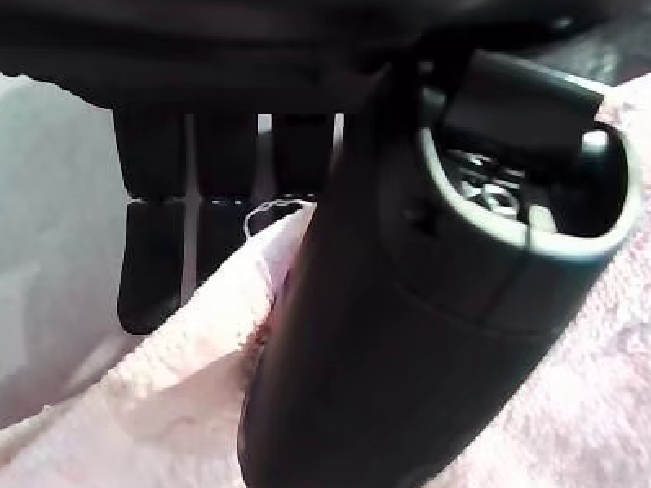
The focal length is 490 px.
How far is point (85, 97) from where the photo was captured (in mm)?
71

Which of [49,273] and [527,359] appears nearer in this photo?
[527,359]

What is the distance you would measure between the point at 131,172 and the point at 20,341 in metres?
0.07

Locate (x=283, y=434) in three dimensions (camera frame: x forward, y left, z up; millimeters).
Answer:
(75, 7, -28)

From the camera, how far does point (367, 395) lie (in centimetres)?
6.3

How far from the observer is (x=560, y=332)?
5.7cm

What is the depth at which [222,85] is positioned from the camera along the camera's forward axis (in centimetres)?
6.3

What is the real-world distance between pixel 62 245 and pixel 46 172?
0.03 meters

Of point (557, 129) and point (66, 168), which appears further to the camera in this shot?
point (66, 168)

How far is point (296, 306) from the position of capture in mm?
68

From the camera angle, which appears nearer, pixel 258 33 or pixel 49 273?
pixel 258 33

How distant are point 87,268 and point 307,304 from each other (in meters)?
0.12

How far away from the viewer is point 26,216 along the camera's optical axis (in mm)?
162

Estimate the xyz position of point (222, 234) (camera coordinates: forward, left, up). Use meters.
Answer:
(0.130, 0.028, 0.003)

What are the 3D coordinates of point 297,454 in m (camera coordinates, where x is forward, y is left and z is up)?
(0.075, 0.004, -0.031)

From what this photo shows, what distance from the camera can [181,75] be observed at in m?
0.06

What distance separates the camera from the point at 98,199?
16.2 centimetres

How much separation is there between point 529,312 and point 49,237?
0.16m

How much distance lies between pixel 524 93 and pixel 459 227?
0.051 ft

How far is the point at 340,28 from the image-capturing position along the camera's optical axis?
5.1 cm
